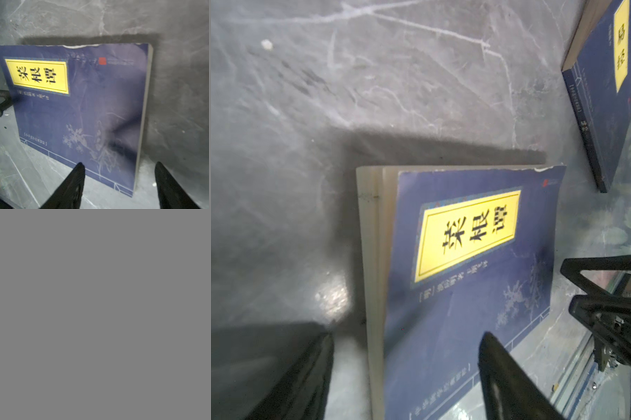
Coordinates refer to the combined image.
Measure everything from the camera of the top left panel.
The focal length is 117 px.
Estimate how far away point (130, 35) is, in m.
0.104
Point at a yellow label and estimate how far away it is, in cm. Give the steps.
Location: (40, 76)
Opposite edges: (36, 88), (37, 60)
Span in the image = sqrt((37 - 36)**2 + (88 - 60)**2) = 28 px
Actual span ~ 3.2 cm
Depth = focal length * actual span / span in the image = 117 * 3.2 / 28 = 13.4 cm
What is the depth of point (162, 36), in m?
0.094
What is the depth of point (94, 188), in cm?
14.5
